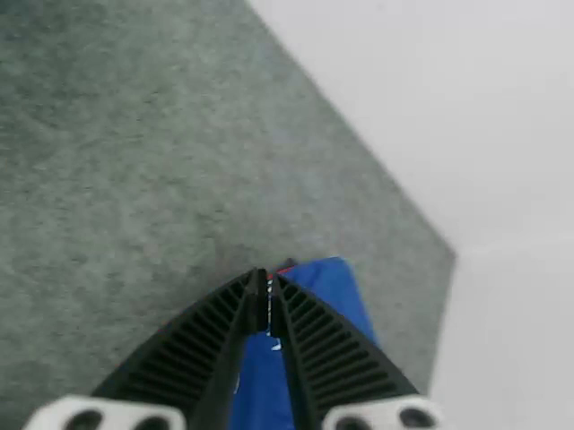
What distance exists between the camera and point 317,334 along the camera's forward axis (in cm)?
10.0

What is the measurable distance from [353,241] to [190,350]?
440 mm

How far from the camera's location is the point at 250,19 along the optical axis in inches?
19.57

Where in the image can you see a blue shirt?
(316, 287)

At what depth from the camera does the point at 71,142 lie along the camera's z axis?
1.081 ft

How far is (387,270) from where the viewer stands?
1.804ft

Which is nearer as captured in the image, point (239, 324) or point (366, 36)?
point (239, 324)

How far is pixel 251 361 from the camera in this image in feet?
1.126

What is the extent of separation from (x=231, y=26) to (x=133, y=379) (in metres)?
0.466

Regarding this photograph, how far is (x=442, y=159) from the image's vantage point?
571 mm

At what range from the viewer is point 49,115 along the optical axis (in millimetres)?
324

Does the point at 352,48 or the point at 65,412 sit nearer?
the point at 65,412

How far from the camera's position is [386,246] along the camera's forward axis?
562mm

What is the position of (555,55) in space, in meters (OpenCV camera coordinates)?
(0.282, -0.163, 0.422)

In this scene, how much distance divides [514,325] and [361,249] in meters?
0.251

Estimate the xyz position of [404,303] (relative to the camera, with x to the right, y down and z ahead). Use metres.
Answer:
(0.166, 0.124, 0.556)

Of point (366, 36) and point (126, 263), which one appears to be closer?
point (126, 263)

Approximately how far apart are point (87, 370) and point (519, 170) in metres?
0.541
